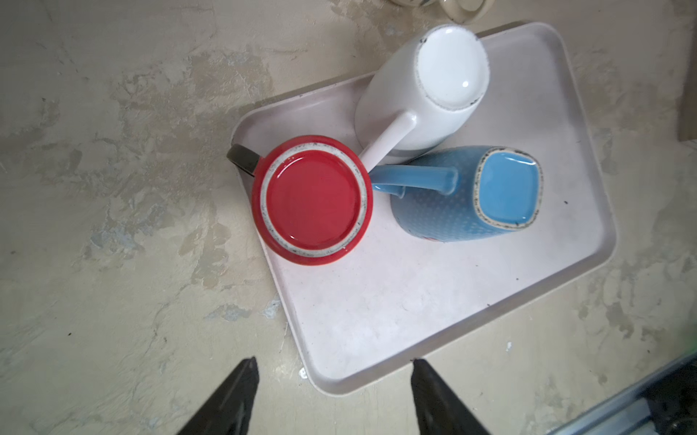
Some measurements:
I can touch the white mug at (425, 95) with my fingertips by moving 5 centimetres right, 8 centimetres up and 10 centimetres forward.
For alignment with the pale tray at (376, 301), the direction of travel is right.
Only counting the approach direction, the red mug at (313, 200) is forward of the fingertip plane by 8 centimetres.
